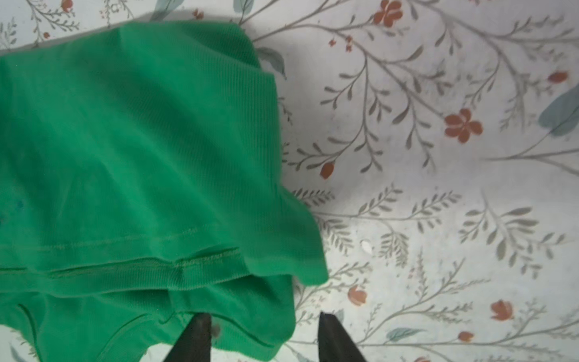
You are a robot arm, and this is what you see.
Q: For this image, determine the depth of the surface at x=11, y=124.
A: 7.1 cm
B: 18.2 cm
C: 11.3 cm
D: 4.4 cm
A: B: 18.2 cm
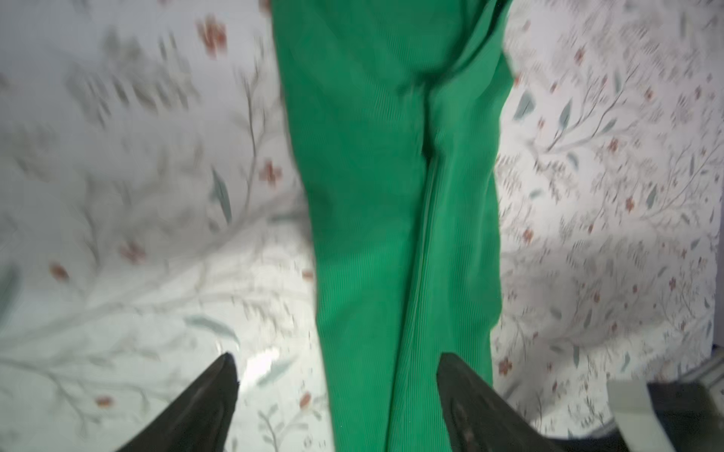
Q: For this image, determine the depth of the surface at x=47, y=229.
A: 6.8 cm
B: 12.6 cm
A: B: 12.6 cm
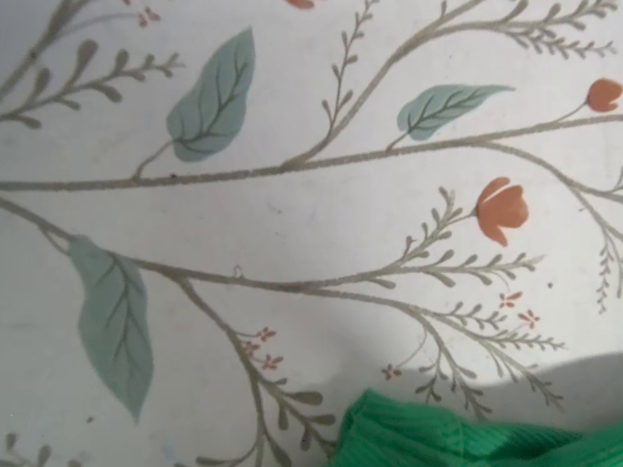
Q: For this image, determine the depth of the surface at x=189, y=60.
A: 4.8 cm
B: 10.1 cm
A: B: 10.1 cm
